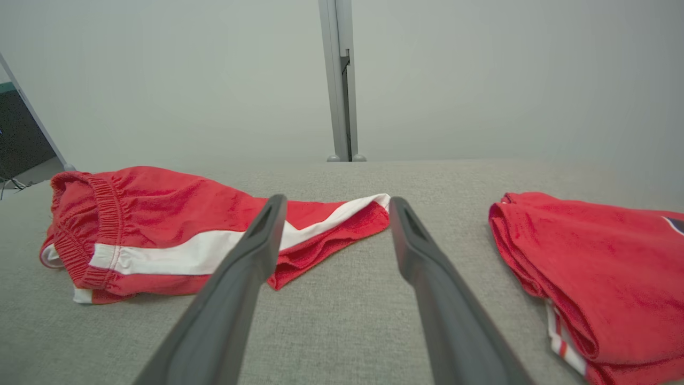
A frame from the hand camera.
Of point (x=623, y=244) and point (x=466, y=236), point (x=466, y=236) is lower.
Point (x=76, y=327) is 0 cm above the work surface.
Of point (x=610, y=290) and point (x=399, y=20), point (x=399, y=20) is higher.
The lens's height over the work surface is 17 cm.
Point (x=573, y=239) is 2 cm above the work surface.
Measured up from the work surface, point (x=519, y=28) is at 15 cm.
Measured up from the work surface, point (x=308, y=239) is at 2 cm.
